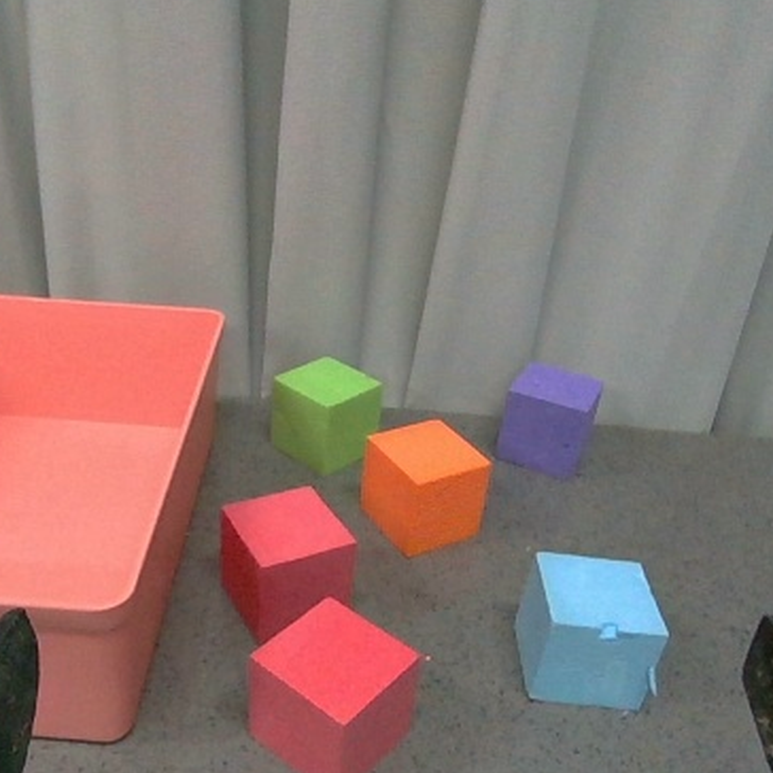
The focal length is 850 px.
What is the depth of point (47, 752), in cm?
41.5
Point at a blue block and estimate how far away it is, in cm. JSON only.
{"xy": [589, 619], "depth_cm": 43.4}
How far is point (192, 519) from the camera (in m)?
0.583
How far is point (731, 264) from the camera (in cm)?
64.5
